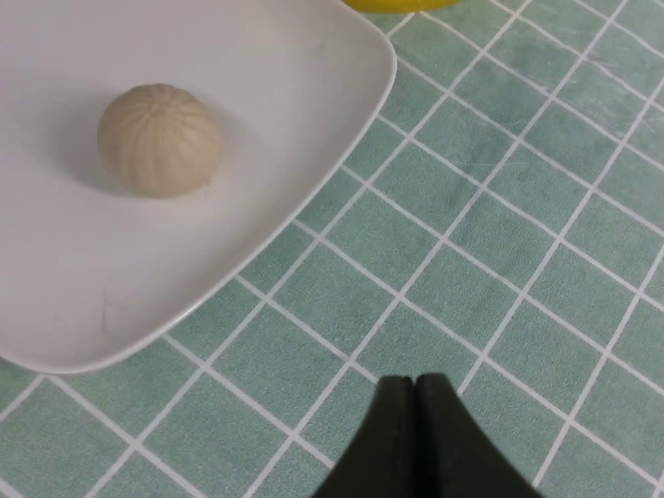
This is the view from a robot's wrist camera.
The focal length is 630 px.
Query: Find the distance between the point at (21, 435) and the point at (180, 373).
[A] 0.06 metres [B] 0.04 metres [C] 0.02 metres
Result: [A]
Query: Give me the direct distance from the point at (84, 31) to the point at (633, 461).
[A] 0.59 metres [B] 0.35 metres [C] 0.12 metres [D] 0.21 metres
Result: [B]
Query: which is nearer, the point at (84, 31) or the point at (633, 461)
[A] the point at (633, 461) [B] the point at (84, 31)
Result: [A]
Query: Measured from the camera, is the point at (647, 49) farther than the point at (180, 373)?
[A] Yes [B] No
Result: [A]
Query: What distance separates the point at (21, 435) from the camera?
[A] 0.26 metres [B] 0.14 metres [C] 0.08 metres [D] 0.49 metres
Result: [A]
